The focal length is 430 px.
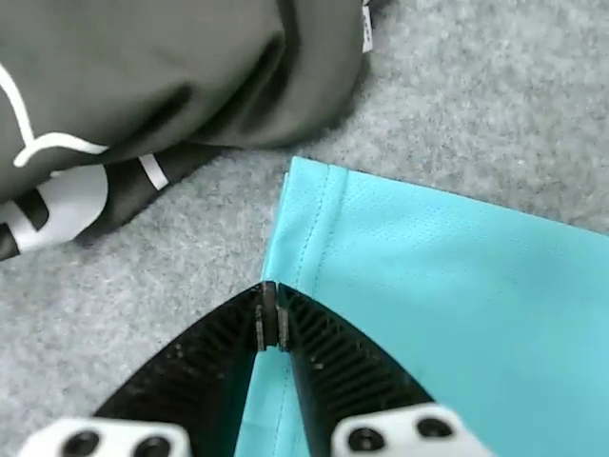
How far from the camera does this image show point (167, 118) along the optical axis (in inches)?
4.53

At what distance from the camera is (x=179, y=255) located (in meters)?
0.15

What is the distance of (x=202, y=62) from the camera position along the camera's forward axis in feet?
0.36

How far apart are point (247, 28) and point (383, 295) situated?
0.09 meters

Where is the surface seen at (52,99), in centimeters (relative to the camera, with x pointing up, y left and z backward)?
(3.0, 5.9, -10.6)

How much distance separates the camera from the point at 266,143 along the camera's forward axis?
0.441ft

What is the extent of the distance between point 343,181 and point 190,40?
61mm

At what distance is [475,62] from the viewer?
6.07 inches

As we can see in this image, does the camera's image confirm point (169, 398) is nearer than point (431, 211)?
Yes

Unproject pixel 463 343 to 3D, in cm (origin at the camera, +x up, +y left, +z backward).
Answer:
(-3.9, -5.5, -14.1)

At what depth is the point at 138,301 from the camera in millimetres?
148

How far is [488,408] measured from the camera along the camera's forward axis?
5.52 inches

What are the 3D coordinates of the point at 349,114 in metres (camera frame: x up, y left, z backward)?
(0.038, -0.020, -0.152)

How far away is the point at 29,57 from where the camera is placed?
0.10 meters

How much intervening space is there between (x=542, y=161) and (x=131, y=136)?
0.445 feet

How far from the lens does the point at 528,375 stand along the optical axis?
141mm

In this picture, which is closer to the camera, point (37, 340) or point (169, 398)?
point (169, 398)

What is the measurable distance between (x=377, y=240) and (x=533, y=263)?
0.05 m

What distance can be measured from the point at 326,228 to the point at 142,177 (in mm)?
63

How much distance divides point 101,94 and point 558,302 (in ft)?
0.49
